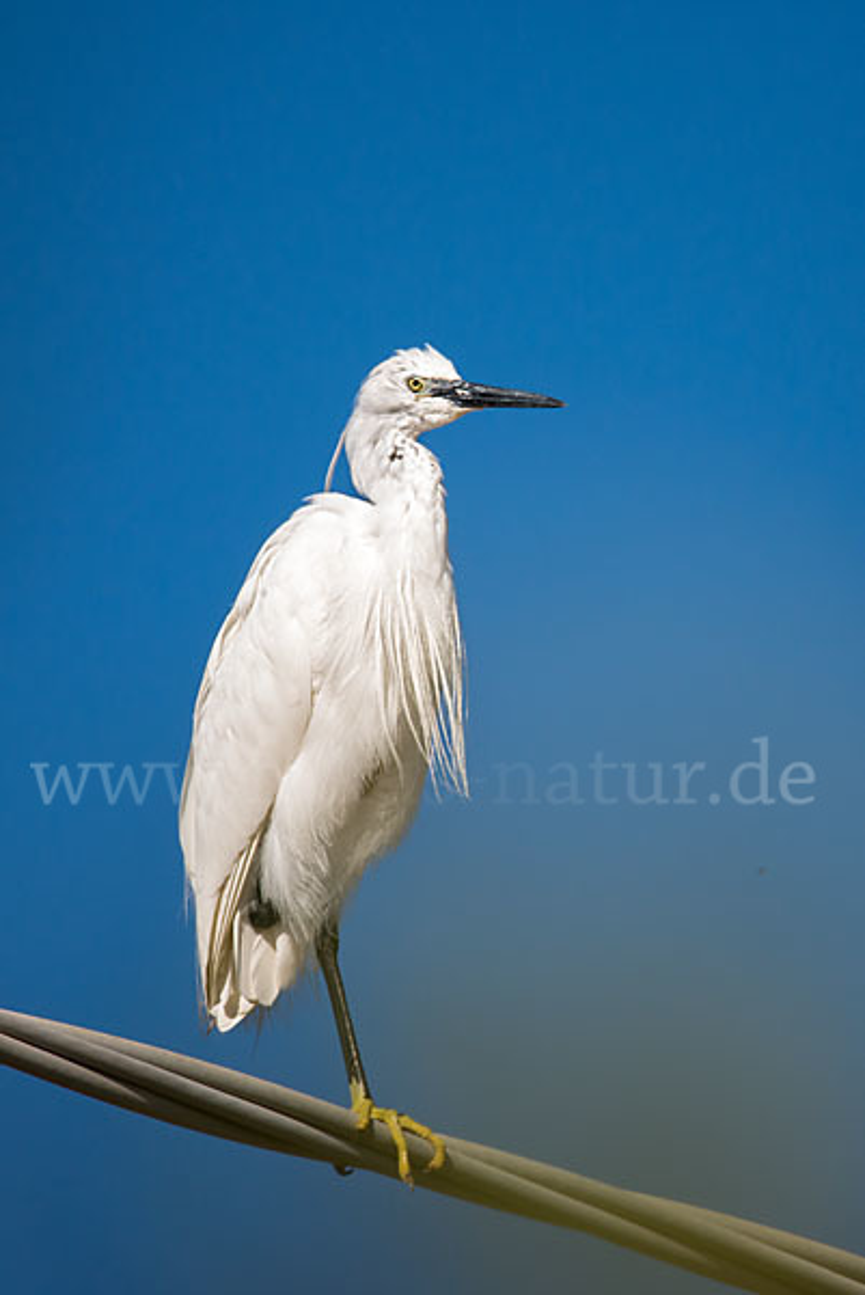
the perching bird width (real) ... 16.2 cm.
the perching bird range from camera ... 114.6 cm.
